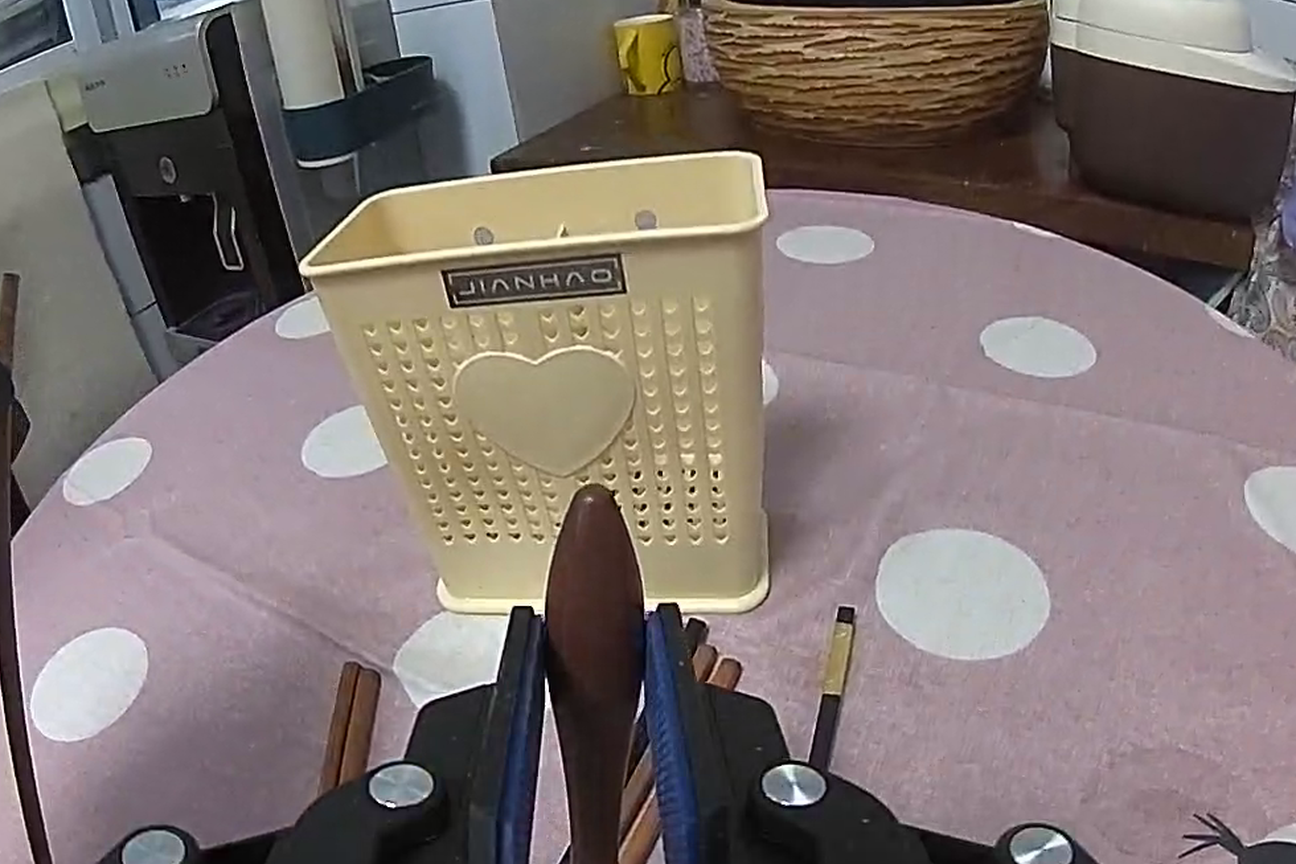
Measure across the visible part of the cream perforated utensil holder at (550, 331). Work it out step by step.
Physical size ≈ 12.9 cm
Edges: (355, 383), (760, 382)
Apparent size = √((760 - 355)² + (383 - 382)²) = 405 px
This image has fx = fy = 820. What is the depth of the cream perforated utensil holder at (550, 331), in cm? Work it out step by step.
Distance from the camera = focal length · physical size / apparent size = 820 · 12.9 / 405 = 26.1 cm
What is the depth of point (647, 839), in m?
0.223
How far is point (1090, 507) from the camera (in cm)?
30.6
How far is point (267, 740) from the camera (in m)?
0.276
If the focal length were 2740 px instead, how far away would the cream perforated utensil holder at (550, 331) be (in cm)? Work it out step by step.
Distance from the camera = focal length · physical size / apparent size = 2740 · 12.9 / 405 = 87.3 cm
